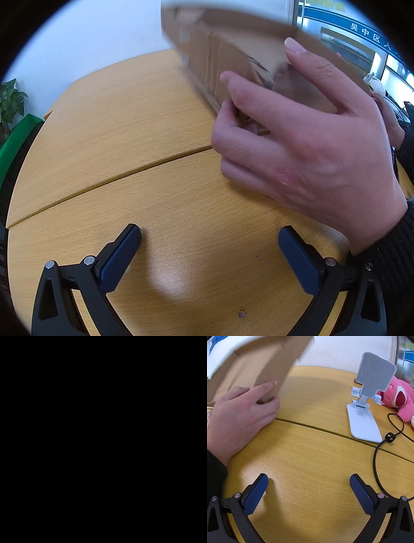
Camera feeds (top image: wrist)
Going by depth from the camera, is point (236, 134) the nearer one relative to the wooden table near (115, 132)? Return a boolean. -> true
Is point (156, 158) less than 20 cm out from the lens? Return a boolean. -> true
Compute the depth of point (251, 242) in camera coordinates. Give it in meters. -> approx. 0.102 m
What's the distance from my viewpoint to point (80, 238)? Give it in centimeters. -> approx. 9.8 cm
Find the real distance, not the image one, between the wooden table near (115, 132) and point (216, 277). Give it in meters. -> approx. 0.196 m
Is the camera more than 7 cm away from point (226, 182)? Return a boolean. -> true
